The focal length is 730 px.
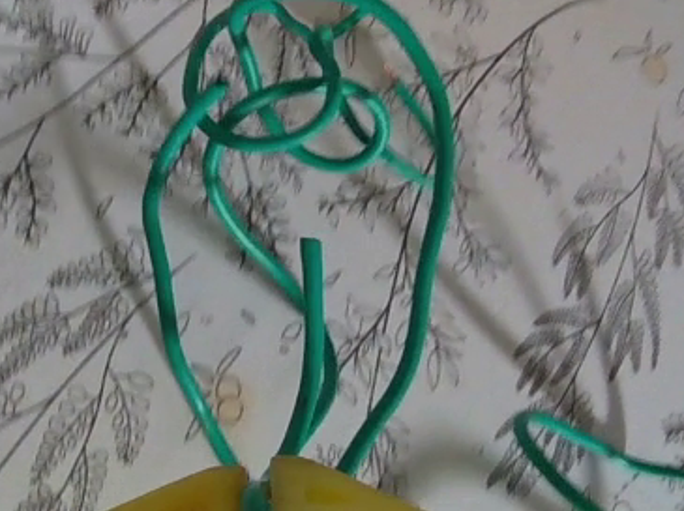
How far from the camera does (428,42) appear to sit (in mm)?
180

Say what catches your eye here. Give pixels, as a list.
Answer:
- green cable (325,118)

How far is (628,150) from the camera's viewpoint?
199mm

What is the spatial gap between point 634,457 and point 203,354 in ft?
0.341

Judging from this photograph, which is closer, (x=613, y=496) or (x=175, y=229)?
(x=175, y=229)

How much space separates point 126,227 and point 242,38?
5.0 cm

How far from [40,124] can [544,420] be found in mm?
125

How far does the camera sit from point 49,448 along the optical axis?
12.4 cm

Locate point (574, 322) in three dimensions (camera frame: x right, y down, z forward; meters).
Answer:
(0.053, 0.016, 0.179)

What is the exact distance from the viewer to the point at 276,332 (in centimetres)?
14.7

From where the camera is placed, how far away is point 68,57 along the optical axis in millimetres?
141

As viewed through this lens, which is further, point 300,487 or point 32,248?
point 32,248

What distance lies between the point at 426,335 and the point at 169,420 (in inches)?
2.29

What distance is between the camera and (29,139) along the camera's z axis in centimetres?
13.4

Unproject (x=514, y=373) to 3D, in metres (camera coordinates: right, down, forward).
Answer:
(0.038, 0.026, 0.169)

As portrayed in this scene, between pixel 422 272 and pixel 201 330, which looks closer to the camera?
pixel 201 330

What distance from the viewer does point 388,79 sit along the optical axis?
0.172 meters

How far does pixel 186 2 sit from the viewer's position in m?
0.155
